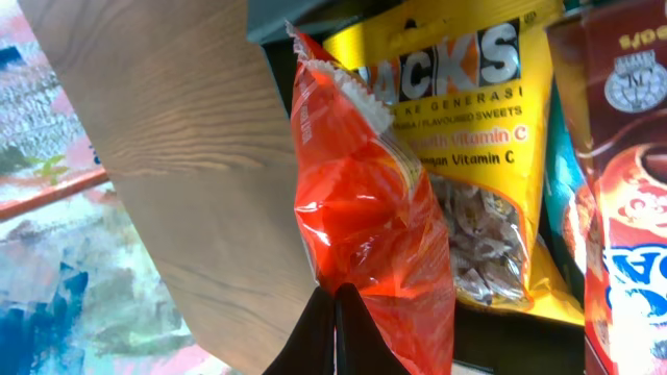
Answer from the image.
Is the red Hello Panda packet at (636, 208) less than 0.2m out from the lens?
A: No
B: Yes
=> B
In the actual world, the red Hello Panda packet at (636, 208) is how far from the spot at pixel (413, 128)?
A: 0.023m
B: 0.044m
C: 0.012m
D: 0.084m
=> D
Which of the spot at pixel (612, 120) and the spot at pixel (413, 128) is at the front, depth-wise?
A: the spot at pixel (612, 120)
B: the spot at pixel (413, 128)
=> A
